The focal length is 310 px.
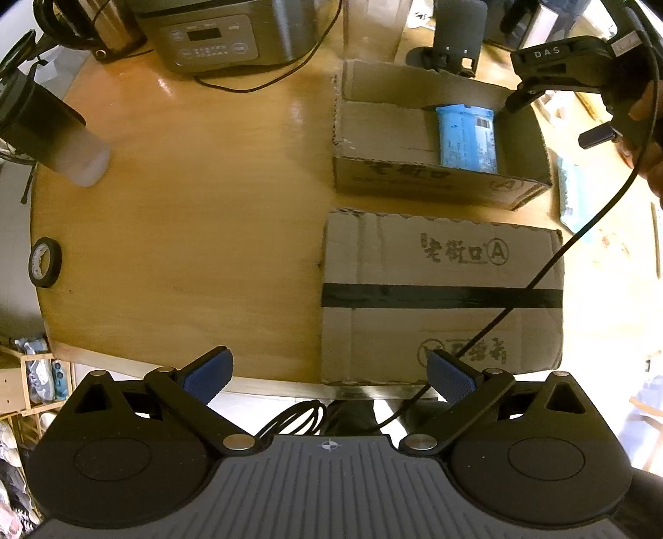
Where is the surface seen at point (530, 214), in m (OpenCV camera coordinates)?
(0.248, -0.081, 0.325)

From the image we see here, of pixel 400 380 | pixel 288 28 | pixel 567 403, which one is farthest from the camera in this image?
pixel 288 28

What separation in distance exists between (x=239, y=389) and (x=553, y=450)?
303 millimetres

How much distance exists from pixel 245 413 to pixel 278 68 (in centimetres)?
44.5

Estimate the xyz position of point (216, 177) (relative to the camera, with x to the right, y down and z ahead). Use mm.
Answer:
(-138, -118, 327)

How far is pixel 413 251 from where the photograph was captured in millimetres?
222

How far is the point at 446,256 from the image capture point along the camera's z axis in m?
0.222

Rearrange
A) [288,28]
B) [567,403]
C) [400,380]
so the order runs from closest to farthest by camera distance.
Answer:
[567,403]
[400,380]
[288,28]

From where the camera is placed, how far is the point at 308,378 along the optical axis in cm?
29.8

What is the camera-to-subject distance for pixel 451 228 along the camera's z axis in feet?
0.738

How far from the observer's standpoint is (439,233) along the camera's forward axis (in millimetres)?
224

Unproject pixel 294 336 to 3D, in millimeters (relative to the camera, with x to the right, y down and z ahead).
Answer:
(-40, 58, 303)

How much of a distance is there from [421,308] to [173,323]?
0.849 feet

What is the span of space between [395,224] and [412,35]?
39.9 cm

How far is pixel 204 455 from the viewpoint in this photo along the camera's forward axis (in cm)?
5.2

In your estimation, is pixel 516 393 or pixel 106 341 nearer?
pixel 516 393

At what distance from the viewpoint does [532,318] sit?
217 millimetres

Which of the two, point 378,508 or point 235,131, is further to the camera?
point 235,131

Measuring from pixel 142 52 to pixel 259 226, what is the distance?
46.1cm

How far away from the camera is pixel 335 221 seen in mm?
224

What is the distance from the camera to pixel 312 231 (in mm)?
321

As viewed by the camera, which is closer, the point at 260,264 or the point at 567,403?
the point at 567,403

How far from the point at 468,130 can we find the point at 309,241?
234mm
